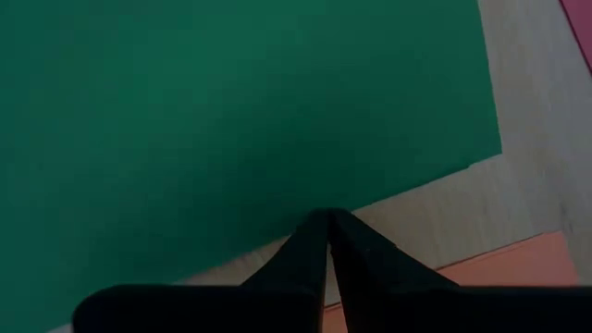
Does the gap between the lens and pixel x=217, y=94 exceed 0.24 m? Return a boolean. False
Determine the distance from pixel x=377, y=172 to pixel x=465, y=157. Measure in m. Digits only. 0.031
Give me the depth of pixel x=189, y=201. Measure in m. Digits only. 0.111
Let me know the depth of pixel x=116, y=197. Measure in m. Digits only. 0.112
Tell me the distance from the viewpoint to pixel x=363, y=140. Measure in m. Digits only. 0.107
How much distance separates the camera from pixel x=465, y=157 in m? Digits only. 0.106
